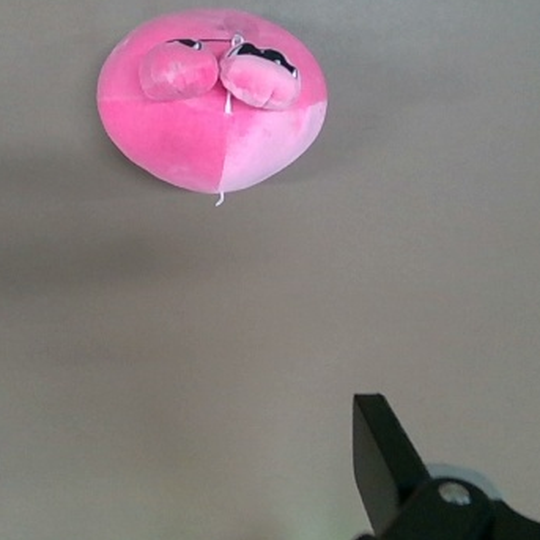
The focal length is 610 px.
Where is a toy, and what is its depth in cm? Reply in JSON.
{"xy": [211, 109], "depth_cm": 43.3}
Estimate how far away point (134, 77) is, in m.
0.459
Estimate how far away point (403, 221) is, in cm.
59.5
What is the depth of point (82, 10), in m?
0.563
